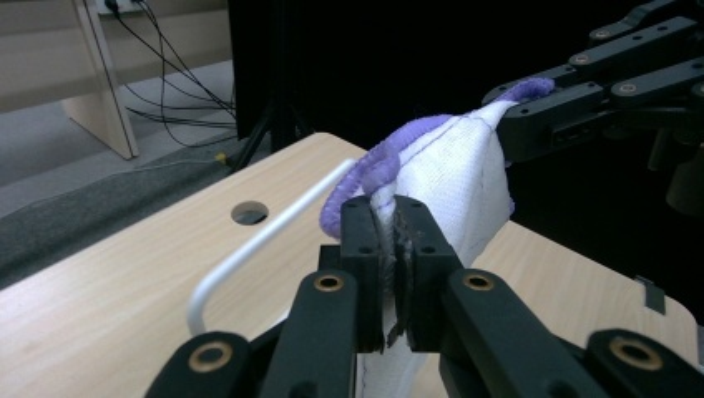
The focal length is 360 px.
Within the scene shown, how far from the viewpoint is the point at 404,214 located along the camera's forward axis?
90 millimetres

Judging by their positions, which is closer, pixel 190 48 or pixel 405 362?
pixel 405 362

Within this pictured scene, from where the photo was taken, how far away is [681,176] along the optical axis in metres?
0.181

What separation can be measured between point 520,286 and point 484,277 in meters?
0.417

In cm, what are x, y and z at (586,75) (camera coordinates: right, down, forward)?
(9.8, -5.1, 14.8)

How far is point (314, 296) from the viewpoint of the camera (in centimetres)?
6.5

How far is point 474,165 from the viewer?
11.5 cm

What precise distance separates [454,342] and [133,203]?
4.971 feet

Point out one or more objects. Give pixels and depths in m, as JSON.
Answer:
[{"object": "bent white metal bar", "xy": [249, 249], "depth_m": 0.417}]

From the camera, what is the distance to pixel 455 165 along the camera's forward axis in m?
0.113

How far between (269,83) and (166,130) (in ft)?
2.250

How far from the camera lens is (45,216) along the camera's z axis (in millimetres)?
1236

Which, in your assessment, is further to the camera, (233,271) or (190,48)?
(190,48)

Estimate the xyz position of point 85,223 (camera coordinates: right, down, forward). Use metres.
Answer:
(-0.919, 0.087, 1.237)

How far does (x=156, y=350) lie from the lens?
324 millimetres

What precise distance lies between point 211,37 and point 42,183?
889 mm

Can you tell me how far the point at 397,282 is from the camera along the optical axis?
3.34 inches
